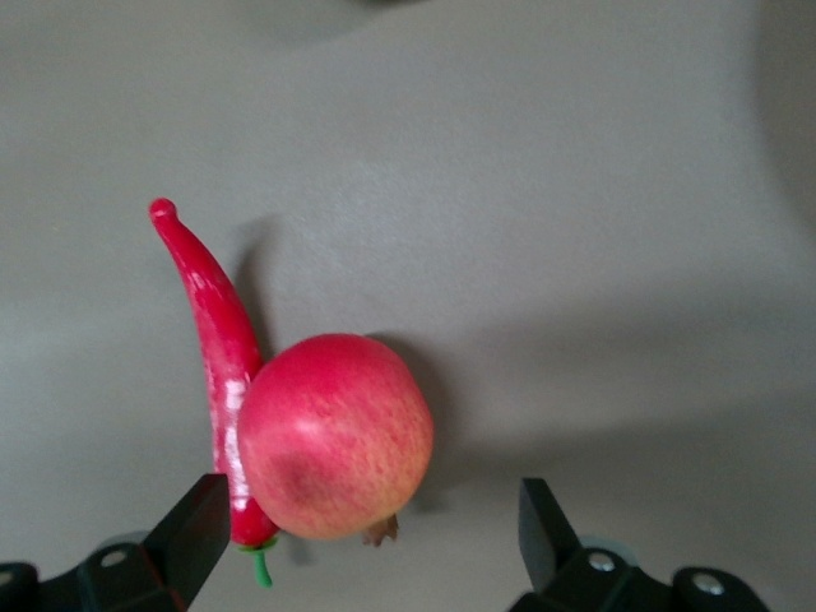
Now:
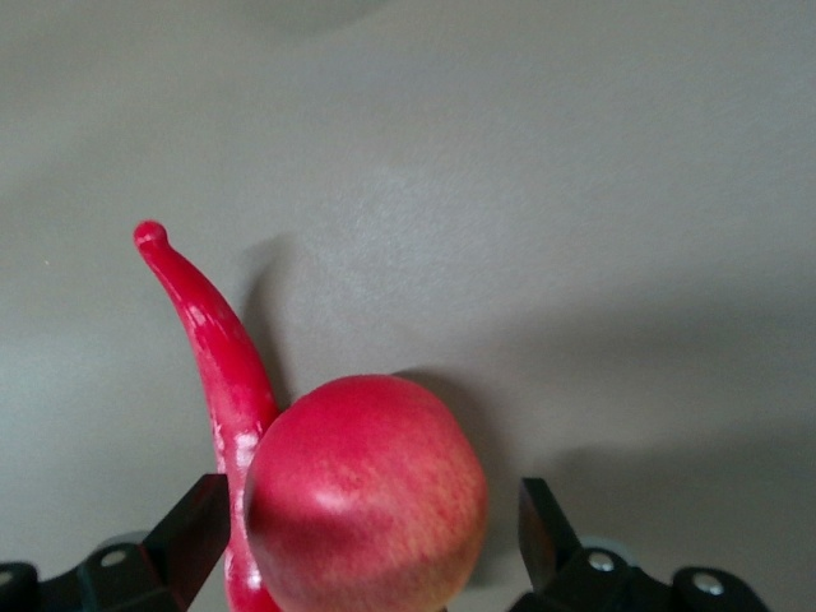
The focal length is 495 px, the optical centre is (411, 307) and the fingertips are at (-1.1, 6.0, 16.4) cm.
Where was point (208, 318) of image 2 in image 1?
[207, 282]
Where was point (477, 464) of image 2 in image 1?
[426, 407]
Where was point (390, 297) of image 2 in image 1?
[362, 272]
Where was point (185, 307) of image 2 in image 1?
[188, 273]
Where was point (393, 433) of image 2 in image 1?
[359, 376]
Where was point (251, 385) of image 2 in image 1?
[241, 341]
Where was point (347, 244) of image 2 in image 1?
[327, 225]
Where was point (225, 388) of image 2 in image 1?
[219, 343]
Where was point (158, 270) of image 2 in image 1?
[168, 241]
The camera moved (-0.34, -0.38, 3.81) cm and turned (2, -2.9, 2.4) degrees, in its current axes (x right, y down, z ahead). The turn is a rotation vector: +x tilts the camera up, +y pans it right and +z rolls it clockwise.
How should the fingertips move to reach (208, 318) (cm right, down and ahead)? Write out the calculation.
In image 1: (207, 282)
Lens distortion: small
Corrected for the turn = (207, 282) rotated by (-2, 2.9, -2.4) degrees = (235, 307)
Parallax in x = 235 − 208 = 27 px
Pixels from centre = 235 − 411 = -176 px
Depth = (focal length × move right − pixels from centre × move ahead) ÷ parallax = (495 × (-0.34) − (-176) × 3.81) ÷ 27 = (-168.3 − (-670.56)) ÷ 27 = 502.26 ÷ 27 = 18.6 cm
Right of the camera = (x − centre x) × depth ÷ focal length = (208 − 411) × 18.6 ÷ 495 = -7.6 cm
Down from the camera = (y − centre y) × depth ÷ focal length = (318 − 307) × 18.6 ÷ 495 = 0.4 cm
Offset = (right, down, depth) − fingertips = (-7.6, 0.4, 18.6) − (-1.1, 6.0, 16.4) = (-6.5, -5.6, 2.2) cm
Is that point where the fingertips would close? no
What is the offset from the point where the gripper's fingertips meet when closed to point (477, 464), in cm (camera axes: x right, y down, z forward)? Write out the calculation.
In image 1: (426, 407)
Lens distortion: small
Corrected for the turn = (426, 407) rotated by (-2, 2.9, -2.4) degrees = (456, 424)
Parallax in y = 424 − 464 = -40 px
Pixels from centre = 424 − 307 = 117 px
Depth = (focal length × move down − pixels from centre × move ahead) ÷ parallax = (495 × (-0.38) − 117 × 3.81) ÷ (-40) = (-188.1 − 445.77) ÷ (-40) = -633.87 ÷ (-40) = 15.8 cm
Right of the camera = (x − centre x) × depth ÷ focal length = (477 − 411) × 15.8 ÷ 495 = 2.1 cm
Down from the camera = (y − centre y) × depth ÷ focal length = (464 − 307) × 15.8 ÷ 495 = 5.0 cm
Offset = (right, down, depth) − fingertips = (2.1, 5.0, 15.8) − (-1.1, 6.0, 16.4) = (3.2, -1.0, -0.6) cm
Is that point where the fingertips would close? maybe
